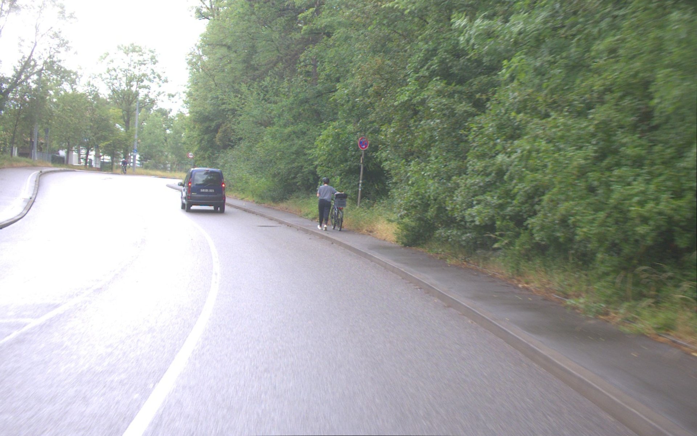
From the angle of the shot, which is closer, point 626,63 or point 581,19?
point 626,63

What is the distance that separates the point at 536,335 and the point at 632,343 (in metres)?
0.96

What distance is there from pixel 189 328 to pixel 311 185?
43.1 meters

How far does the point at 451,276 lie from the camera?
19.7 meters

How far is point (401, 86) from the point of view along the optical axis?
2691 centimetres

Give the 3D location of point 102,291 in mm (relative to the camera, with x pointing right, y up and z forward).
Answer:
(-3502, -1116, 17857)

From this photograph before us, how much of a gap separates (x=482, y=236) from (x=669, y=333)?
9982 mm

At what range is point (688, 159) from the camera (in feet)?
45.4

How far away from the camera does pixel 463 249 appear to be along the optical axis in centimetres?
2480

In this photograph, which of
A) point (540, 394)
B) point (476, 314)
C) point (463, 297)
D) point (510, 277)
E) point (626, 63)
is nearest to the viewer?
point (540, 394)

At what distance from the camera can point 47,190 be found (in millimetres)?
58610

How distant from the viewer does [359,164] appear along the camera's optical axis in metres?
41.6

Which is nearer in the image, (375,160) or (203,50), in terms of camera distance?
(375,160)

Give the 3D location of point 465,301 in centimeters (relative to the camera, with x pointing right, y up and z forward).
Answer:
(155, -114, 1614)

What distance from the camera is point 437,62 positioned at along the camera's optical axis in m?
25.3

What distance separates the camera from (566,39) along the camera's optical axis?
644 inches

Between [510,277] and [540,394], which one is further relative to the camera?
[510,277]

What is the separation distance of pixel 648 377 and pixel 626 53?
21.6ft

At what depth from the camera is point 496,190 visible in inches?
830

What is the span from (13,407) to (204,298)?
8273 mm

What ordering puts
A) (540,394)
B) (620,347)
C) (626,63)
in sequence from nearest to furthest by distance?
(540,394)
(620,347)
(626,63)

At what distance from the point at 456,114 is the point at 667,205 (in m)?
12.9

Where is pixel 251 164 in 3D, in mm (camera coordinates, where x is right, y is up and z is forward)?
(-5545, 2827, 72643)
